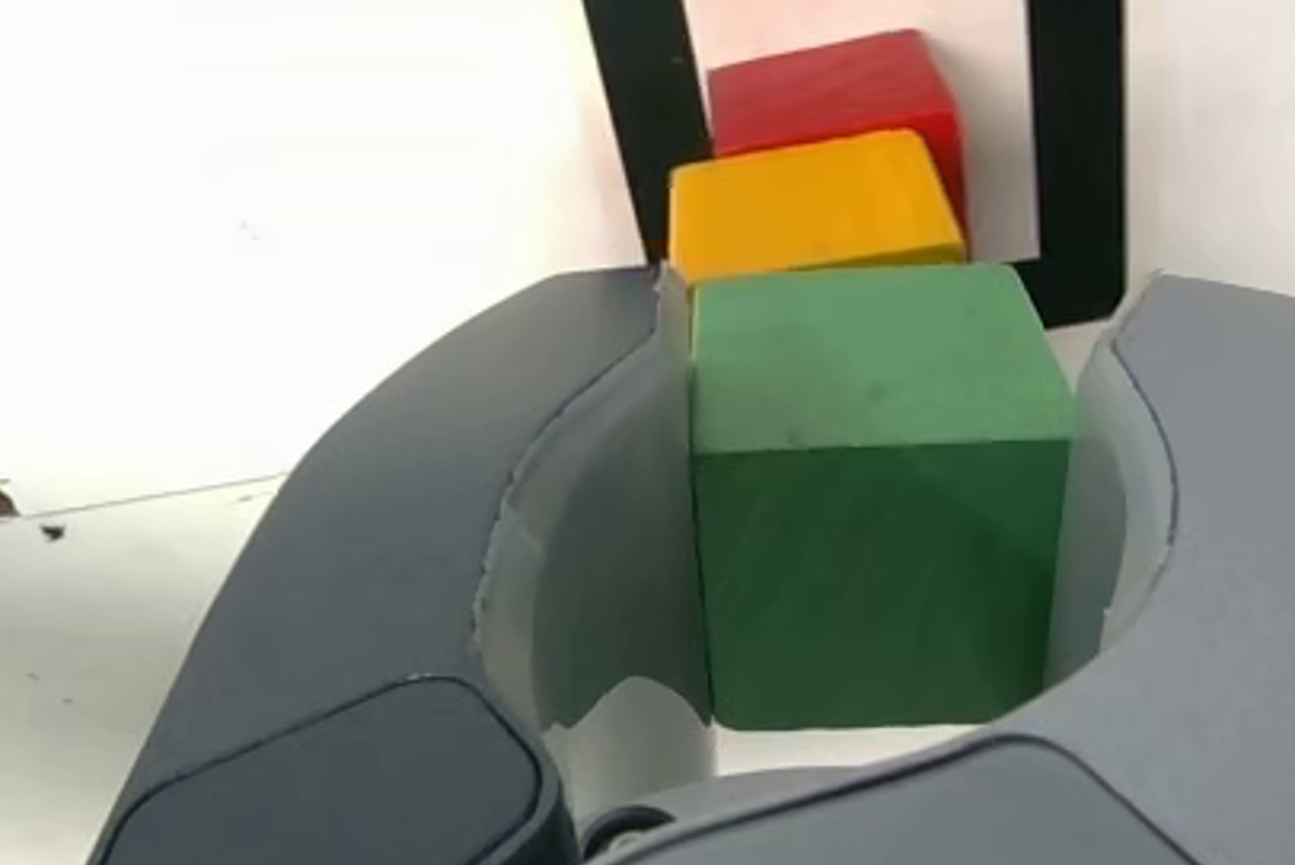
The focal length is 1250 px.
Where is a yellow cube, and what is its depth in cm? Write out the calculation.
Location: (853, 199)
Opposite edges: (671, 216), (944, 195)
Size in pixels = √((944 − 671)² + (216 − 195)²) = 274 px
Physical size ≈ 4.1 cm
Distance = focal length × physical size ÷ size in pixels = 1250 × 4.1 ÷ 274 = 18.7 cm
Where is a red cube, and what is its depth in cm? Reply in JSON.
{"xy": [881, 81], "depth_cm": 21.3}
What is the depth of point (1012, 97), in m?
0.237
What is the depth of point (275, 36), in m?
0.230
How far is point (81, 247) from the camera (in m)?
0.255
